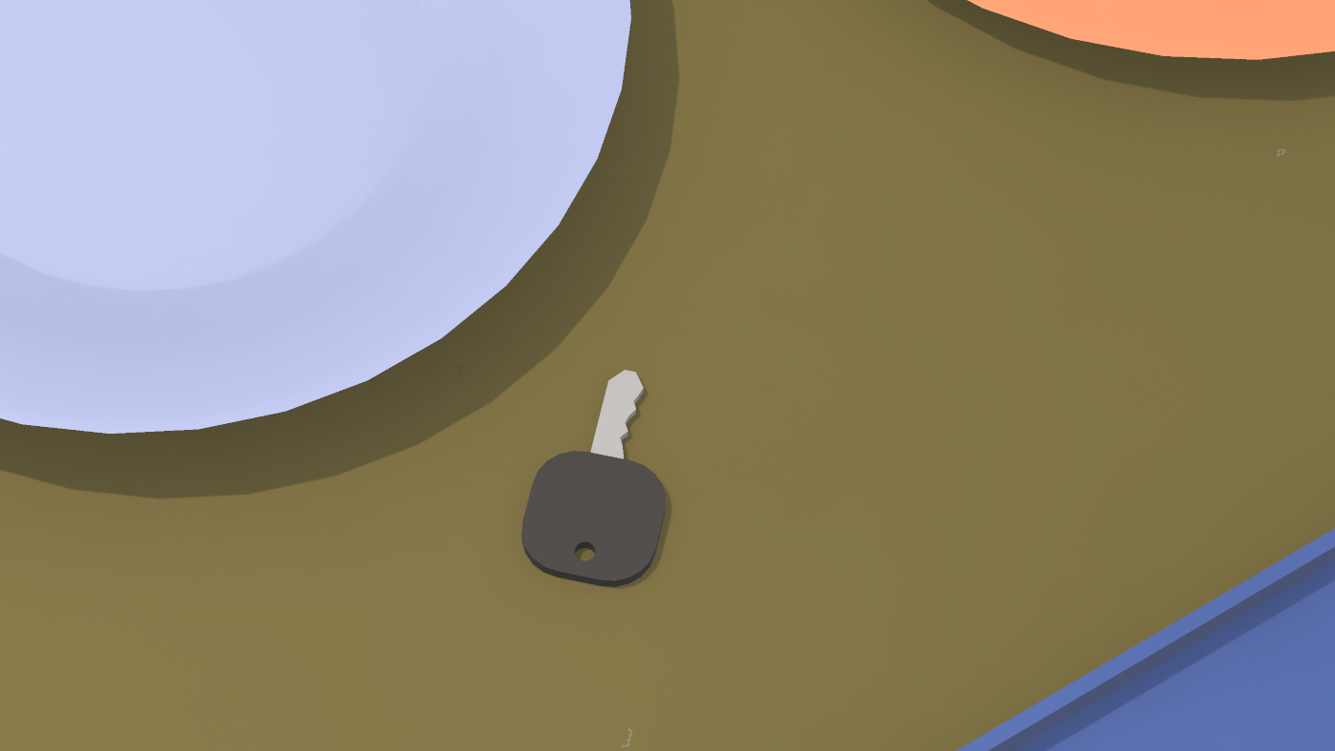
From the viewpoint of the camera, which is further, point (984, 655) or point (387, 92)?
point (387, 92)

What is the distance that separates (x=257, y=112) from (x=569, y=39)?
6.4cm

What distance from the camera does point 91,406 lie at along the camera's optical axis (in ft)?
2.580

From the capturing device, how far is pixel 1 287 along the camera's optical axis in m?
0.814

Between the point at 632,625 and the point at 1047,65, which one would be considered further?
the point at 1047,65

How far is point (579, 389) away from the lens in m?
0.814

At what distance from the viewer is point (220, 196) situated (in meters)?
0.828

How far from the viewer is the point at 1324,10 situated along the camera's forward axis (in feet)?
2.756

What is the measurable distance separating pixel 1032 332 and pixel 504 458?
0.350ft

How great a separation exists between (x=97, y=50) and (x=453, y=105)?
0.073 meters

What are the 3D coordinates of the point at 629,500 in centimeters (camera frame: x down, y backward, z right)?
(2.4, -80.0, -0.7)

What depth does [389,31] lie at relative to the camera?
846mm

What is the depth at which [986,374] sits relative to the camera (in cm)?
81.7

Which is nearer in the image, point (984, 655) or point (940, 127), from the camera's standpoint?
point (984, 655)

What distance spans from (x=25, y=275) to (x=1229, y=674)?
245mm

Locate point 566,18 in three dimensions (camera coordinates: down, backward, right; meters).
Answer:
(-0.071, -0.832, -0.020)

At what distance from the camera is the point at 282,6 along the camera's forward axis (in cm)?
84.9

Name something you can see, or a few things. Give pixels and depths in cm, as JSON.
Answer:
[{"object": "key", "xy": [597, 502], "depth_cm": 80.0}]
